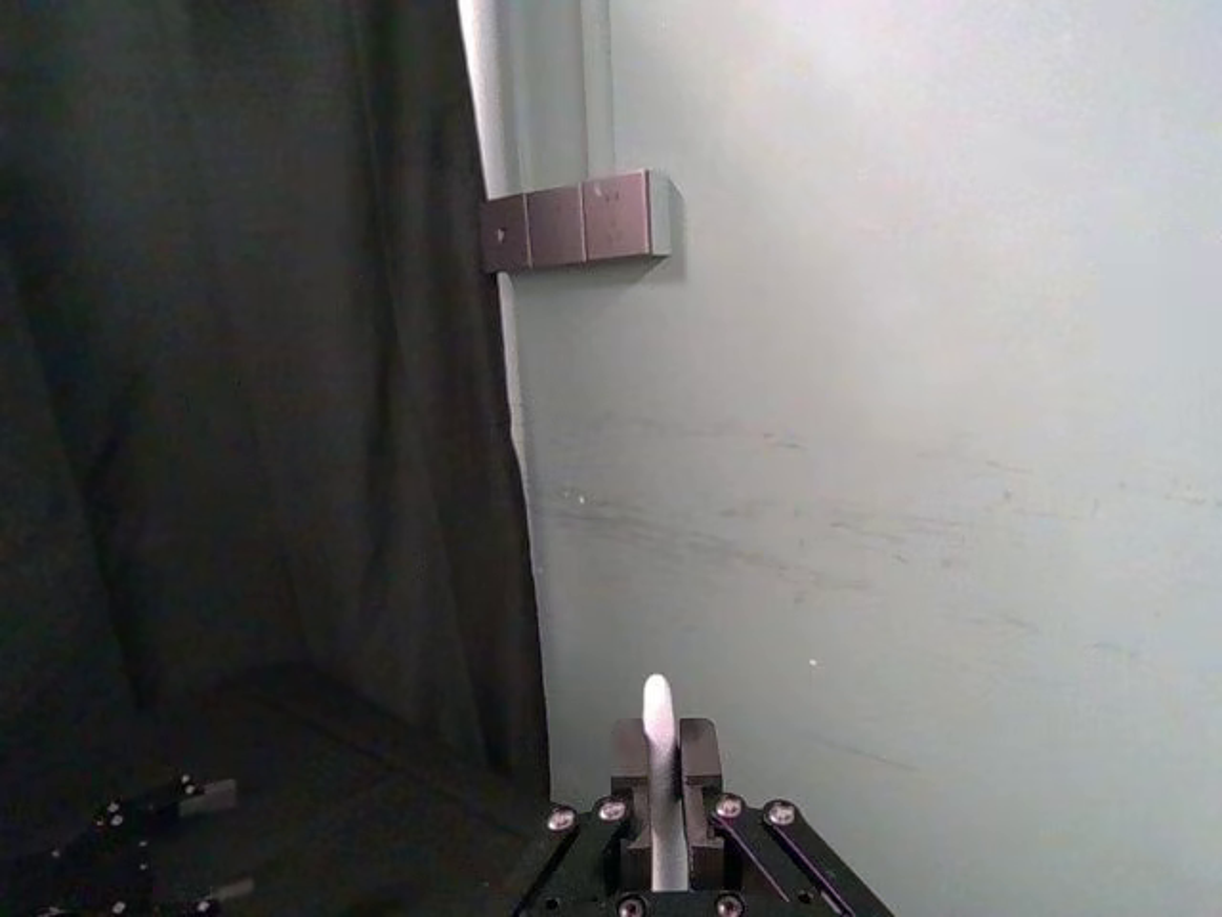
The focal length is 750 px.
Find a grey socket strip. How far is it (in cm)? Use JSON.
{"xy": [575, 218], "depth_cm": 84.6}
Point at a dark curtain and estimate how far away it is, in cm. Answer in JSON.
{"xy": [251, 381], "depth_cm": 87.1}
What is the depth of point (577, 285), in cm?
91.5
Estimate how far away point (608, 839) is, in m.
0.126
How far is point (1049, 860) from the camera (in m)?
0.693
